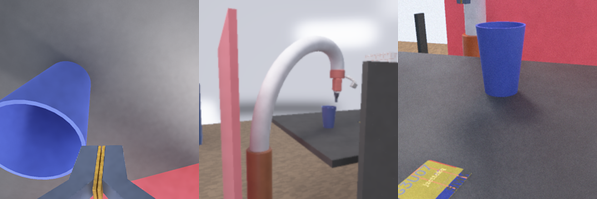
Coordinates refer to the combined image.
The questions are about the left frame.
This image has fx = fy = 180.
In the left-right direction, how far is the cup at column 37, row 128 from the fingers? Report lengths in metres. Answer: 0.077 metres left.
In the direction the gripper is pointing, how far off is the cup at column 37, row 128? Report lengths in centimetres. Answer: ~8.2 centimetres.
